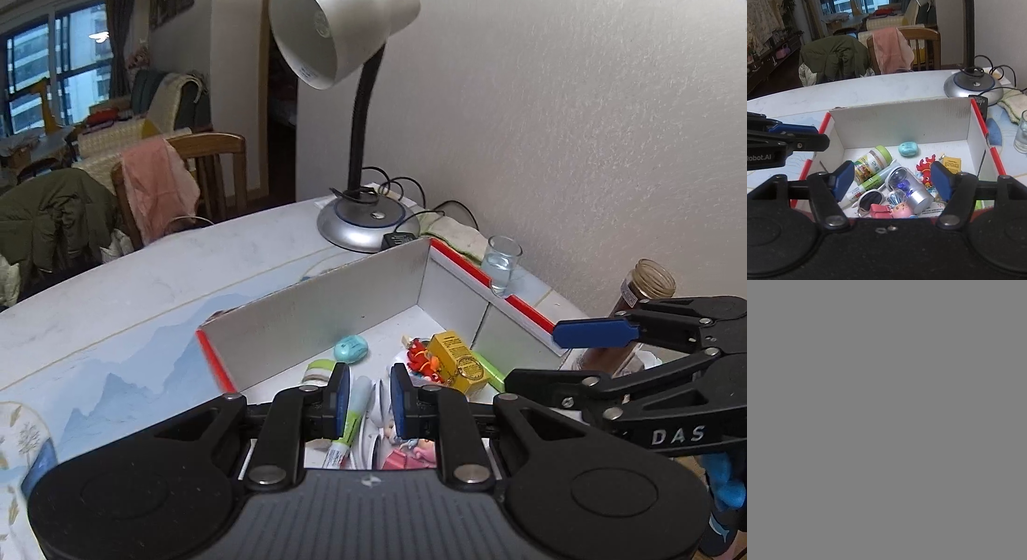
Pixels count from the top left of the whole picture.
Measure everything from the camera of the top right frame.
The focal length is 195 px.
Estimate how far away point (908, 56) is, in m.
1.174
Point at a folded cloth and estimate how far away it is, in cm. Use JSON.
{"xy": [1020, 100], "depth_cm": 45.0}
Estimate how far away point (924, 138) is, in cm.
39.9
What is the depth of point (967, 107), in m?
0.346
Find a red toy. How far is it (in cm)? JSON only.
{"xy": [924, 171], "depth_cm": 30.3}
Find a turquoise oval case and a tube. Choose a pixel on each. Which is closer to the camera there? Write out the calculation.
Turquoise oval case: pixel (908, 149), depth ≈ 37.6 cm
Tube: pixel (871, 183), depth ≈ 32.0 cm
Compare the depths: 32.0 < 37.6
Closer to the camera: tube
